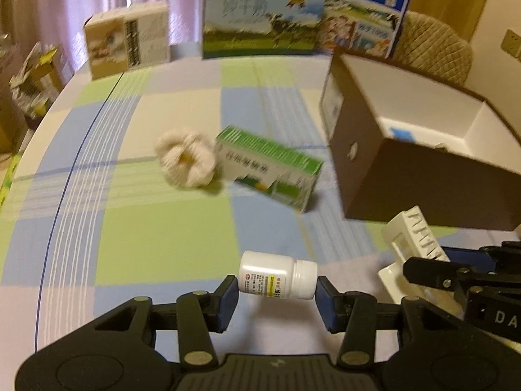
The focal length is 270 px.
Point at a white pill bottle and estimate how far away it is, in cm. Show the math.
Location: (270, 275)
Edges: (274, 297), (280, 255)
Size in pixels = √((280 - 274)² + (297 - 255)²) = 42 px
Actual size ≈ 2.5 cm
Distance = focal length × actual size / size in pixels = 270 × 2.5 / 42 = 16.1 cm
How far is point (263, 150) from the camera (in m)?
0.267
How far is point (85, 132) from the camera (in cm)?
32.6
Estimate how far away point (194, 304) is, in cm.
9.2
